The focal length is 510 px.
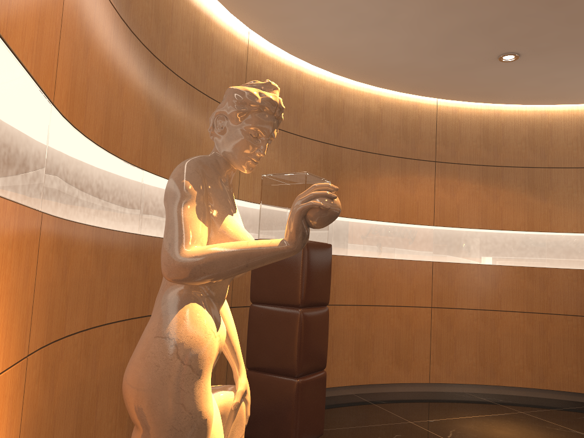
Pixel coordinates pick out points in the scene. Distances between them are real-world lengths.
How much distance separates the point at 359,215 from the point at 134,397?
443 cm

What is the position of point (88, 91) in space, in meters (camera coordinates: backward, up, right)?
(-2.35, 0.59, -0.95)

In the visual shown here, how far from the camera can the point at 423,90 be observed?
5565 millimetres

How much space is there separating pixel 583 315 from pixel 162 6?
5.26m

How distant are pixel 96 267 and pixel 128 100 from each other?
984 mm

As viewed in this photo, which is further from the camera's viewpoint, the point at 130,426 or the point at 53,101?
the point at 130,426

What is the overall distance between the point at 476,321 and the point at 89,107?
15.8 ft

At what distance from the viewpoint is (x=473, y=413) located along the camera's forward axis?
4849 millimetres

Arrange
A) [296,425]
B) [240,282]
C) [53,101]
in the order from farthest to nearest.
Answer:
[240,282] > [296,425] > [53,101]

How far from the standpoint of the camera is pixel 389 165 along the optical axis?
566cm

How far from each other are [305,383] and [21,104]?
107 inches

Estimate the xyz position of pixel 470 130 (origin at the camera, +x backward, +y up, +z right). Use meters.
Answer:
(-5.93, 1.04, 2.10)

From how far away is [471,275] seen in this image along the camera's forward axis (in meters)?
5.78

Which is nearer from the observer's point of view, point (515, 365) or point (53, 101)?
point (53, 101)

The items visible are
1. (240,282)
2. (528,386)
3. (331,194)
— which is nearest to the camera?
(331,194)

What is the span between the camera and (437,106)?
232 inches

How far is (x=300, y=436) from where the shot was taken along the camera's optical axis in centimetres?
354

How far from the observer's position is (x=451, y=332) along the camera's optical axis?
18.7 feet

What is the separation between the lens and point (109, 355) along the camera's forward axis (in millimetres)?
2813

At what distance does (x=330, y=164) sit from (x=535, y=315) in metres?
2.90

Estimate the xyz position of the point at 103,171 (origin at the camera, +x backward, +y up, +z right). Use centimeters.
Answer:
(-263, 24, -98)

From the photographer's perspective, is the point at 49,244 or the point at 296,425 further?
the point at 296,425

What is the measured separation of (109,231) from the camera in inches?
108
